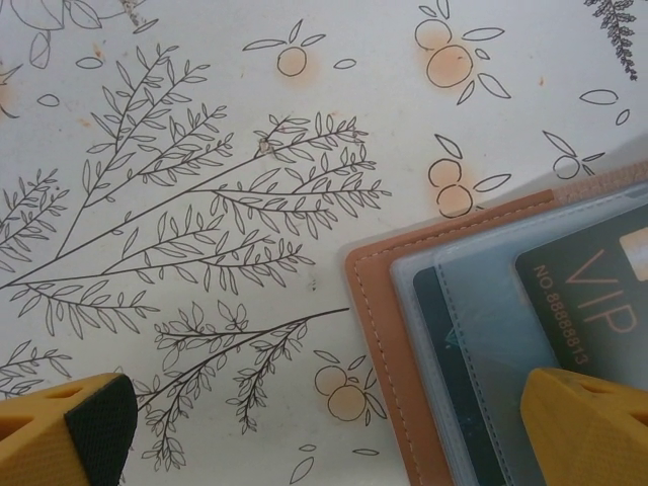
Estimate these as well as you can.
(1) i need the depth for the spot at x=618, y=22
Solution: 4 in
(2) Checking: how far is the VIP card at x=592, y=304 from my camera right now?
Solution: 4 in
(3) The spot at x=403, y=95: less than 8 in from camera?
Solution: yep
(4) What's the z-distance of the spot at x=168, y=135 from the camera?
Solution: 4 in
